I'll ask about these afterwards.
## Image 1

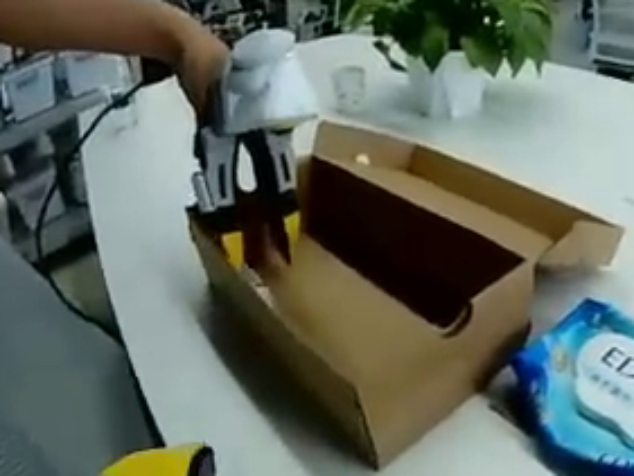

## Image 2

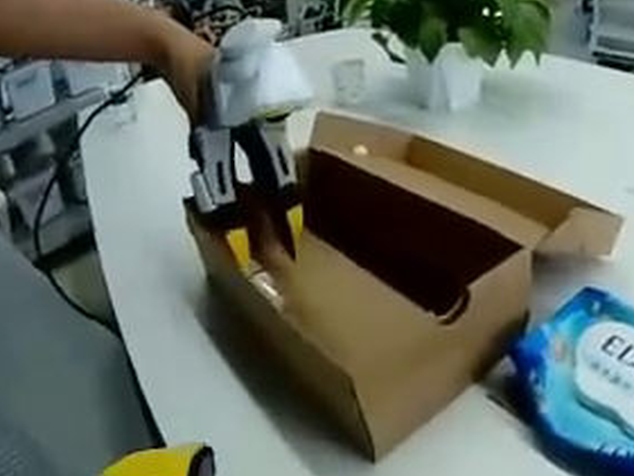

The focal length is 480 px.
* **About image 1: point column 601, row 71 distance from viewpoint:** 113.5 inches
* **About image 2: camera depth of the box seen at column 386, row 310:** 15.9 inches
